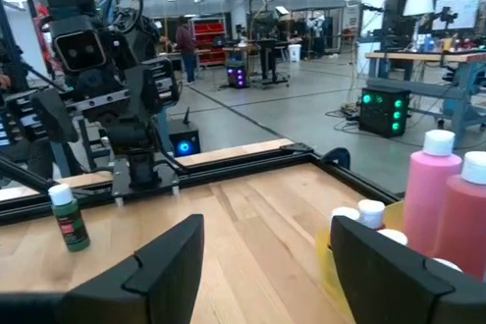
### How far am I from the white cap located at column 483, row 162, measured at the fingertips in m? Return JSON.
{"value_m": 0.264}

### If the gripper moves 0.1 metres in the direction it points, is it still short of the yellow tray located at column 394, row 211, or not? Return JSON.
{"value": true}

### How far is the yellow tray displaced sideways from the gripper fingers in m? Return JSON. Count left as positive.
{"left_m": -0.184}

